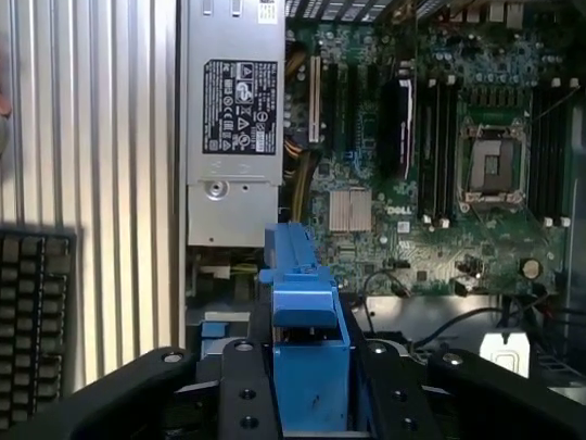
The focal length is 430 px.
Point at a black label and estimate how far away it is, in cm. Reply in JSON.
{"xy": [239, 87], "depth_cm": 29.3}
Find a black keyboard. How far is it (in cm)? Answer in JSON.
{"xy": [4, 285], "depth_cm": 42.4}
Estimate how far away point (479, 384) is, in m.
0.091
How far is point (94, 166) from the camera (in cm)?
46.1
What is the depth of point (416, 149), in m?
0.455
